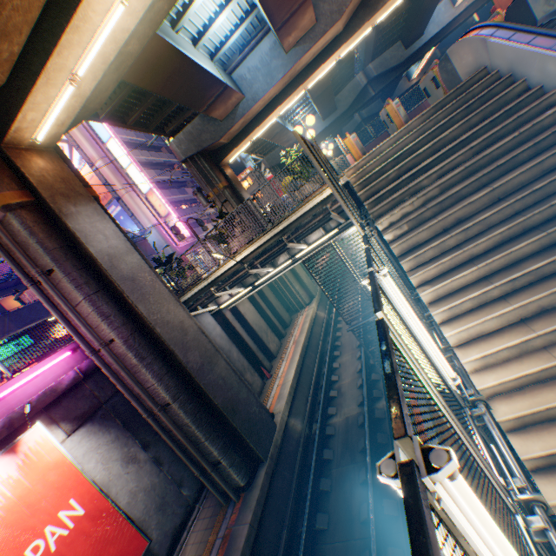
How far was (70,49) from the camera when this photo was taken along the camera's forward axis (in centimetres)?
671

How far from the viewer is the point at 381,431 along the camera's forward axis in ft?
29.9

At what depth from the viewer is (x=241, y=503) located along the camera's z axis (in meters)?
8.51

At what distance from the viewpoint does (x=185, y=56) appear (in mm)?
11328

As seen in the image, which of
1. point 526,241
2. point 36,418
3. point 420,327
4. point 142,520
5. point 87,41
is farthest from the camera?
point 142,520

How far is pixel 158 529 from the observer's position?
8.35 metres

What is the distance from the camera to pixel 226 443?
29.5ft

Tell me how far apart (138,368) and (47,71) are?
8.05m

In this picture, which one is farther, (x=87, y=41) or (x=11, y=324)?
(x=11, y=324)

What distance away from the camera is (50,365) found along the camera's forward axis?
8.44 meters

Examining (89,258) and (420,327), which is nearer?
(420,327)

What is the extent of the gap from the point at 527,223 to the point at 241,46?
17.6 m

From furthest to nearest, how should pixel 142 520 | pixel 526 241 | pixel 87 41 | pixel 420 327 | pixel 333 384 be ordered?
pixel 333 384 → pixel 142 520 → pixel 87 41 → pixel 526 241 → pixel 420 327

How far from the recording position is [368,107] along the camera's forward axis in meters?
56.2

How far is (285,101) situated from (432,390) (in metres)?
20.1

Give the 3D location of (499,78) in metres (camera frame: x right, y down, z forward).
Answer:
(5.17, -4.66, 6.50)

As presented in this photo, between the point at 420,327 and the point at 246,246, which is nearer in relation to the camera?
the point at 420,327

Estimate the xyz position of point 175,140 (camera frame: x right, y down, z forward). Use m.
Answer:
(-7.07, -9.54, 19.27)

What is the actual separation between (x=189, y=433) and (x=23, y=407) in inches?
173

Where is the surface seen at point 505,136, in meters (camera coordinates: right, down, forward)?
(4.66, -2.90, 5.70)

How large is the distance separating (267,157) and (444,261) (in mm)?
38218

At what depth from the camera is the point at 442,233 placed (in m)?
5.53

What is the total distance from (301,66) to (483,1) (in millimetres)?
29695
